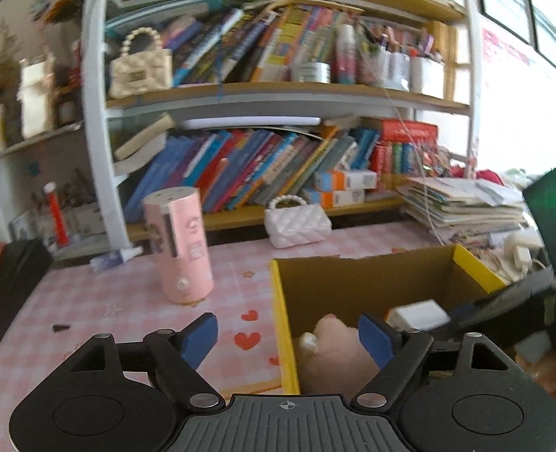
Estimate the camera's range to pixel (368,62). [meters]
That's 0.547 meters.
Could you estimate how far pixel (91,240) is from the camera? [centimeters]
Pixel (91,240) sits about 62.5 centimeters away.
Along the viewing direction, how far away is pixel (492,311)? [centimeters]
It's roughly 12.4 centimeters from the lens.
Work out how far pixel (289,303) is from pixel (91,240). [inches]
It comes to 23.3 inches.
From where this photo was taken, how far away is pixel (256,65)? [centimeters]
55.7 centimeters or so.
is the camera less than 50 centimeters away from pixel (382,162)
No
